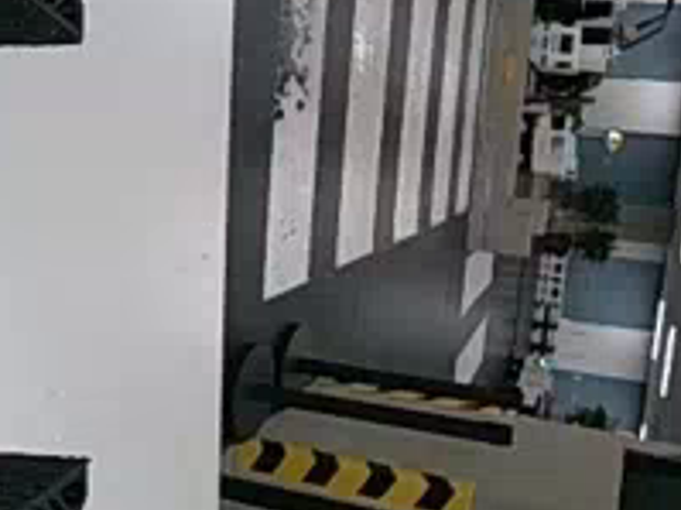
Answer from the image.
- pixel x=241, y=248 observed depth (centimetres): 235.6
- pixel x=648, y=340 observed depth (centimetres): 1387.5
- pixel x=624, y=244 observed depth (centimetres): 1389.5
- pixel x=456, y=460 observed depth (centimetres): 253.6
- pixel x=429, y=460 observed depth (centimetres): 252.0
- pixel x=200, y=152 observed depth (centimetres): 57.3
